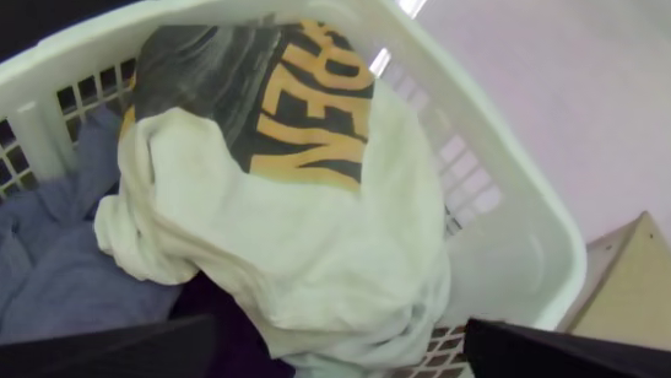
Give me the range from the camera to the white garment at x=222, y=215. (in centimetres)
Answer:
25.6 centimetres or so.
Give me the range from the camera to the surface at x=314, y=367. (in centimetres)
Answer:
30.5 centimetres or so.
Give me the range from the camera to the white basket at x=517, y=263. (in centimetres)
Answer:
38.2 centimetres or so.
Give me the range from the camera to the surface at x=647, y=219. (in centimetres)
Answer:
39.6 centimetres or so.
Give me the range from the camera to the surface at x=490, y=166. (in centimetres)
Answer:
38.9 centimetres or so.
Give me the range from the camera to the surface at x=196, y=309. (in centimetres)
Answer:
31.2 centimetres or so.
